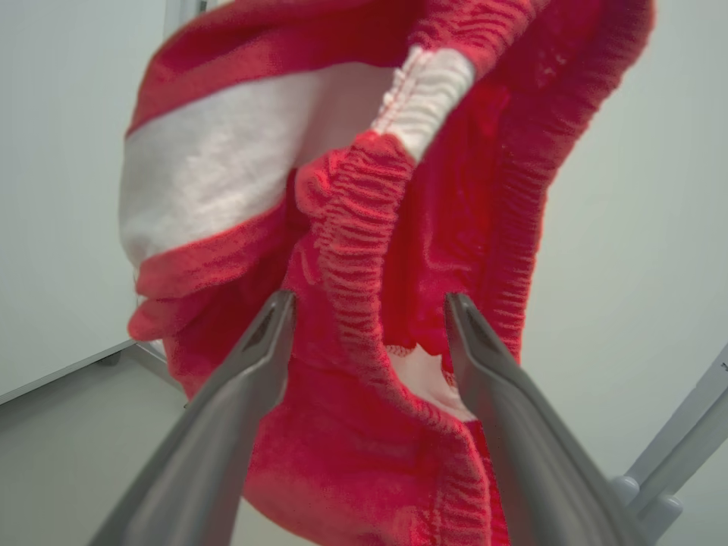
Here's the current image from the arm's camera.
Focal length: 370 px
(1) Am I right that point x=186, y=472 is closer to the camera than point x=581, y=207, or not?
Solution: Yes.
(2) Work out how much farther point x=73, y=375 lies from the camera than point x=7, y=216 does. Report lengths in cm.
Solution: 25.0 cm, approximately.
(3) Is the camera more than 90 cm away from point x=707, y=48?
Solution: No.
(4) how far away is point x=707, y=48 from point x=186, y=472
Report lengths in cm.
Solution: ~62.5 cm
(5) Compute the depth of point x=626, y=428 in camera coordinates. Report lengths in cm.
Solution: Depth: 55.4 cm.
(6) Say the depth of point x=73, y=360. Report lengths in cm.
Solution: The camera is 62.4 cm from point x=73, y=360.
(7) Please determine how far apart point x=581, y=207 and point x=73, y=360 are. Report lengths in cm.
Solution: Around 84.4 cm, point to point.
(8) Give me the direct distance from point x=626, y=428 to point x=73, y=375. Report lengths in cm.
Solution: I get 97.4 cm.
